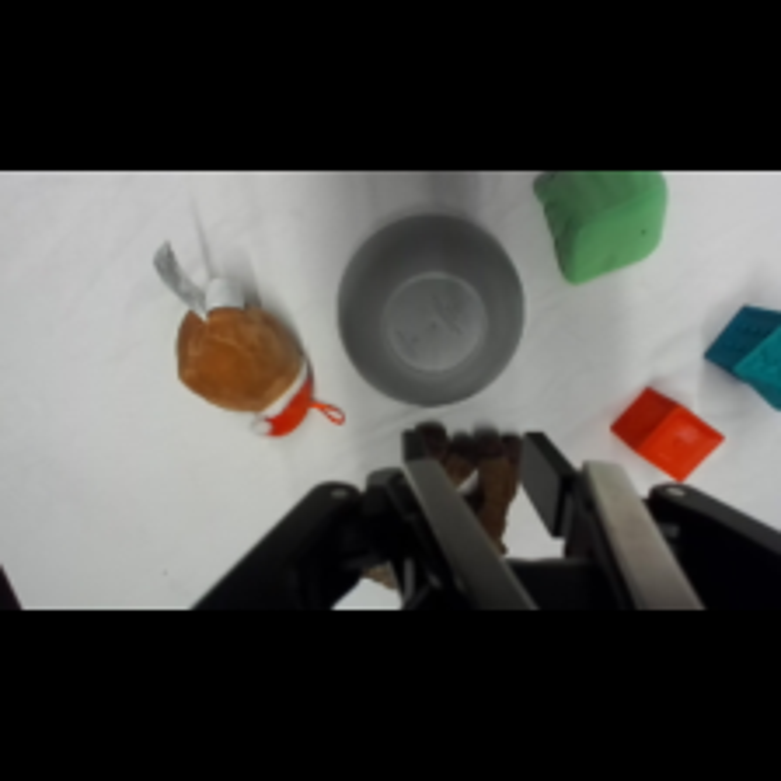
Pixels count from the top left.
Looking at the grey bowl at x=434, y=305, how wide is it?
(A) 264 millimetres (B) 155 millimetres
B
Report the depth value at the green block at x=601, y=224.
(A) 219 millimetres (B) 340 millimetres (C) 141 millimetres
B
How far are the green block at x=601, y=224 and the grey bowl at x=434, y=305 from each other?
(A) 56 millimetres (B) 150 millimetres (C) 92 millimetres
B
